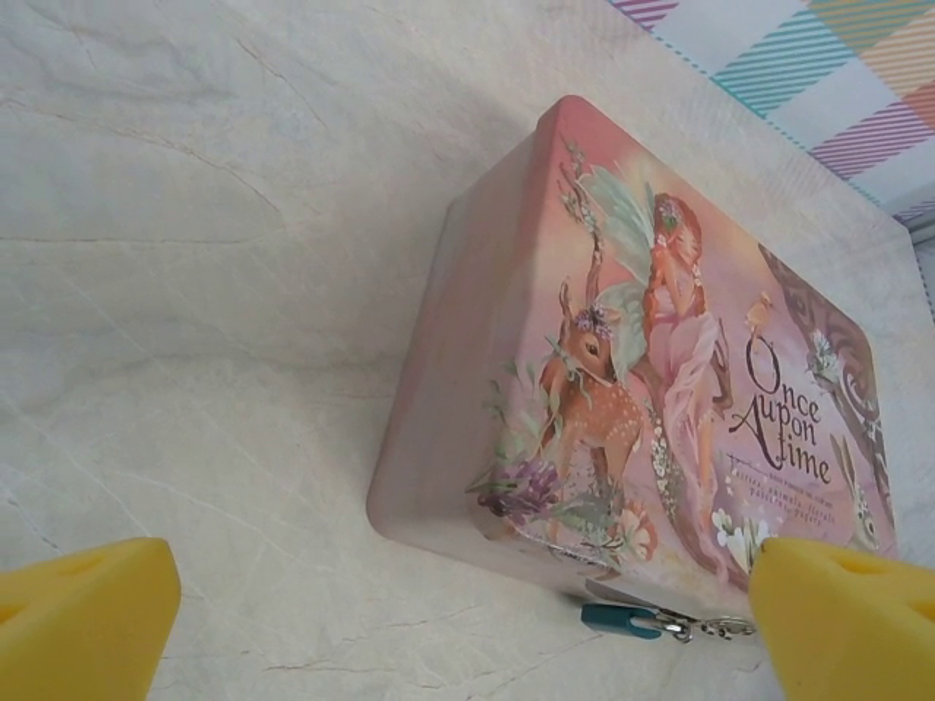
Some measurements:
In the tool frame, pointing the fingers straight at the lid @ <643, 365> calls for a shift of 6.6 cm right and 2.2 cm down.
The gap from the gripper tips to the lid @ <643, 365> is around 13.4 cm.
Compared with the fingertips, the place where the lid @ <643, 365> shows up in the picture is higher.
